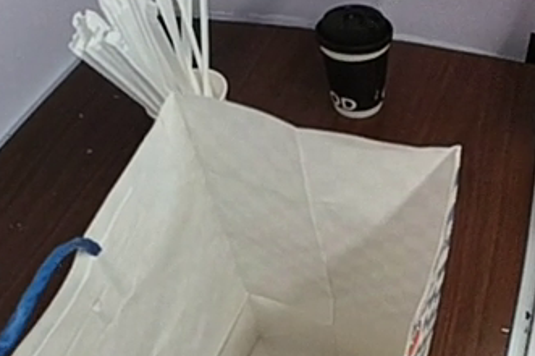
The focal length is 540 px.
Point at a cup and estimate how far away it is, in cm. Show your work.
Location: (354, 31)
Edge pixels: (324, 61), (387, 61)
Size in the image = 387 - 324 = 63 px
True size ≈ 7.2 cm
Distance from the camera = focal length * true size / size in the image = 540 * 7.2 / 63 = 61.7 cm
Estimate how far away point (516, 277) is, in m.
0.476
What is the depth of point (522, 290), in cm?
46.6
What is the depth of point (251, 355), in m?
0.474
